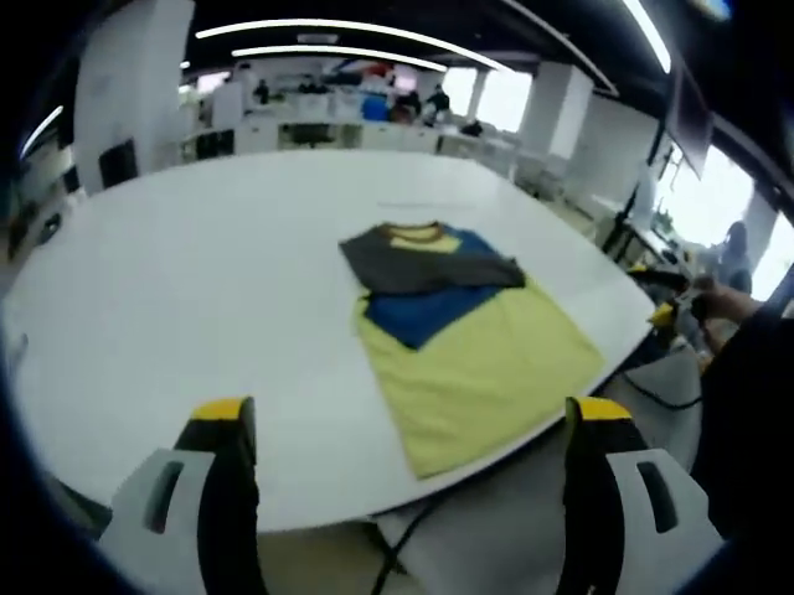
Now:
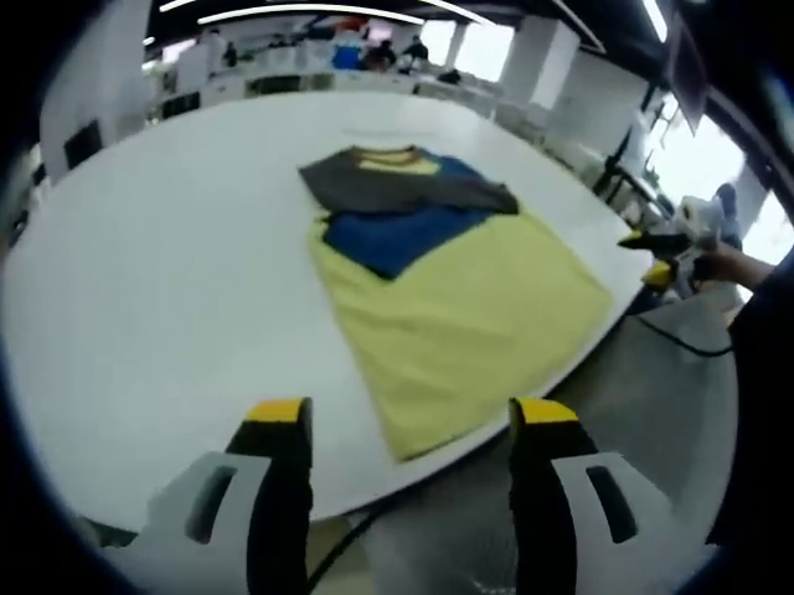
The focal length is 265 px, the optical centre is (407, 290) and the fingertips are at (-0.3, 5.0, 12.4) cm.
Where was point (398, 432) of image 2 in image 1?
[417, 459]
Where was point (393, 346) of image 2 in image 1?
[418, 402]
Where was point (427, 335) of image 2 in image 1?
[444, 394]
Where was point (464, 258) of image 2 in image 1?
[475, 331]
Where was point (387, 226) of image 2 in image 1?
[415, 304]
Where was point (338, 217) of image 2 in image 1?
[376, 297]
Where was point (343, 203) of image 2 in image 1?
[380, 284]
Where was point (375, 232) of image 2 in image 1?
[405, 310]
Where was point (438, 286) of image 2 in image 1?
[454, 356]
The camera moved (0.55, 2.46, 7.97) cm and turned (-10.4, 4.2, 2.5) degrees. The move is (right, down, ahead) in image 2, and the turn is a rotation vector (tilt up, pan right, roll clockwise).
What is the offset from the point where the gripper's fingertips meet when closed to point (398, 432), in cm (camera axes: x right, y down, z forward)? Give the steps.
Match in image 1: (417, 459)
Lens distortion: too large to triangulate
Depth by eye: about 15.9 cm
Right of the camera: about -0.6 cm
Down from the camera: about 9.5 cm
From the fingertips = (right, down, depth) - fingertips = (-0.6, 9.5, 15.9) - (-0.3, 5.0, 12.4) = (-0.3, 4.5, 3.5) cm
Would the fingertips close on that exact spot? no
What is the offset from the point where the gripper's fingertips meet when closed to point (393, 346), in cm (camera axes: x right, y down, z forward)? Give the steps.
Match in image 1: (418, 402)
Lens distortion: small
With the camera's turn undone = (418, 402) rotated by (10.4, -4.2, -2.5) degrees = (402, 349)
Parallax in x = 402 - 393 = 9 px, too small to triangulate
Depth by eye: about 20.0 cm
Right of the camera = (x - centre x) * depth / focal length = (393 - 407) * 20.0 / 265 = -1.1 cm
Down from the camera = (y - centre y) * depth / focal length = (346 - 290) * 20.0 / 265 = 4.2 cm
From the fingertips = (right, down, depth) - fingertips = (-1.1, 4.2, 20.0) - (-0.3, 5.0, 12.4) = (-0.8, -0.8, 7.6) cm
Would the fingertips close on that exact spot? no
